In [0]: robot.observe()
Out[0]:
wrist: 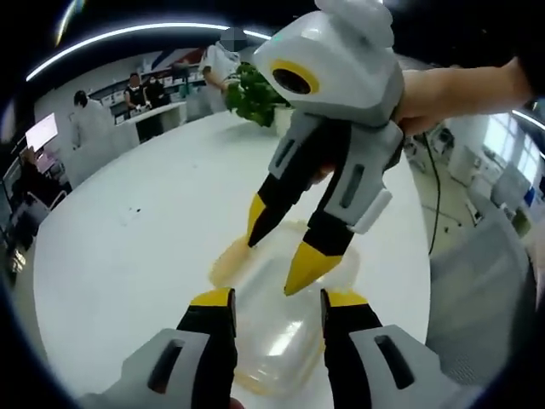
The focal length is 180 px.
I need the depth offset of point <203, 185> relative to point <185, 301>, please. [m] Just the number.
0.208
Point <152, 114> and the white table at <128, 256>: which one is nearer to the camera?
white table at <128, 256>
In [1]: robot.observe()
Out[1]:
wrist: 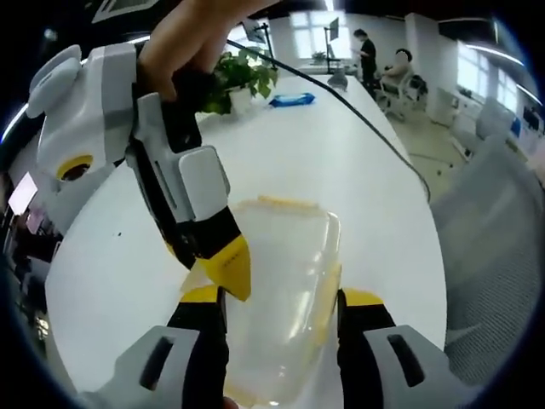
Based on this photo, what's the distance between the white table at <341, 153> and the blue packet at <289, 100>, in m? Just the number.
0.420
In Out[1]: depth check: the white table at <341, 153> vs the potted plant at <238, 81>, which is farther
potted plant
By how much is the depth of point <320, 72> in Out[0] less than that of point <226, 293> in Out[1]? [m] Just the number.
0.125
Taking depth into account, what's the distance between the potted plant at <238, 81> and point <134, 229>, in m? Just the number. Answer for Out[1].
0.554
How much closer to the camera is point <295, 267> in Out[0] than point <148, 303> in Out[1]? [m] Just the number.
0.065
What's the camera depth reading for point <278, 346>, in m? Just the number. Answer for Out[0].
0.156
